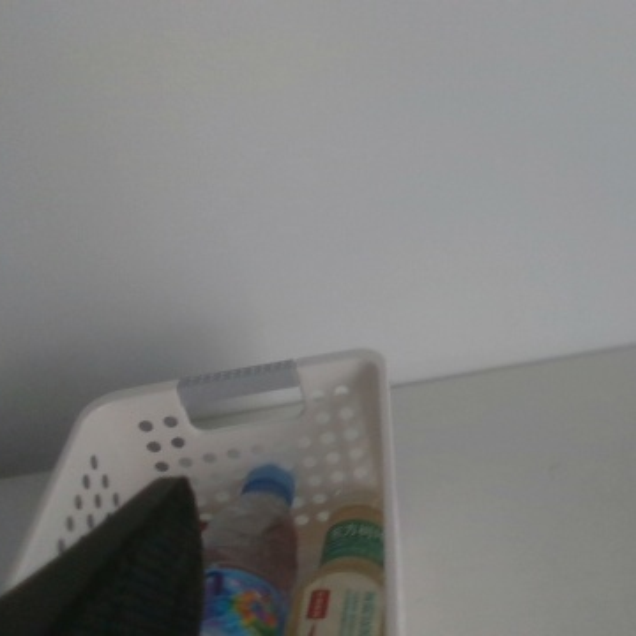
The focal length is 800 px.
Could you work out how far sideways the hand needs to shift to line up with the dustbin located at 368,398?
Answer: 0.039m to the left
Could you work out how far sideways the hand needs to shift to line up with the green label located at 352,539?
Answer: 0.045m to the left
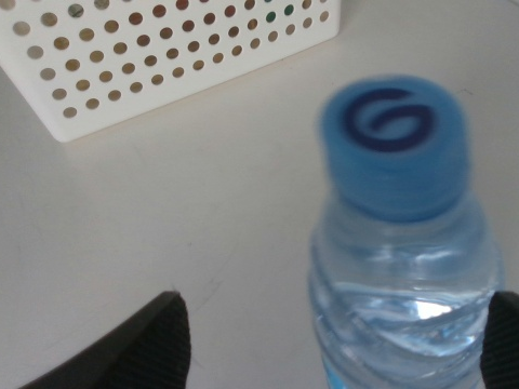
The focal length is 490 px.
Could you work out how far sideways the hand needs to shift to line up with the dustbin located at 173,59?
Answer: 0.103m to the left
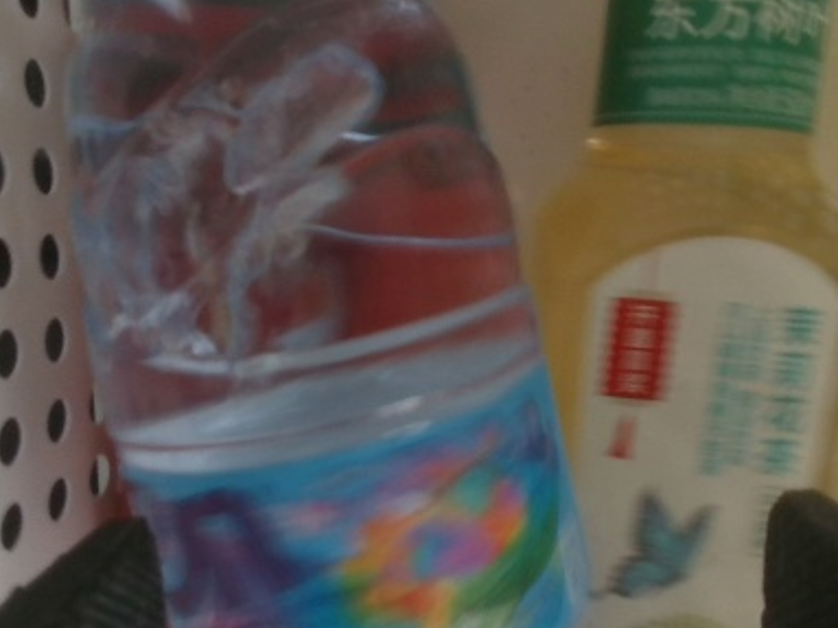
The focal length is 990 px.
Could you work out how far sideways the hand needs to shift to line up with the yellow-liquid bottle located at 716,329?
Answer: 0.050m to the right
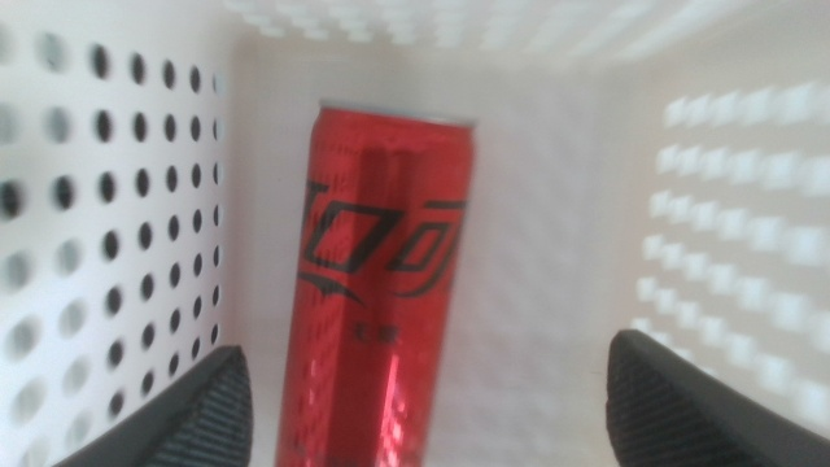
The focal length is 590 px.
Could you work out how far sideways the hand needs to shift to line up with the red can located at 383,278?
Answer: 0.014m to the left
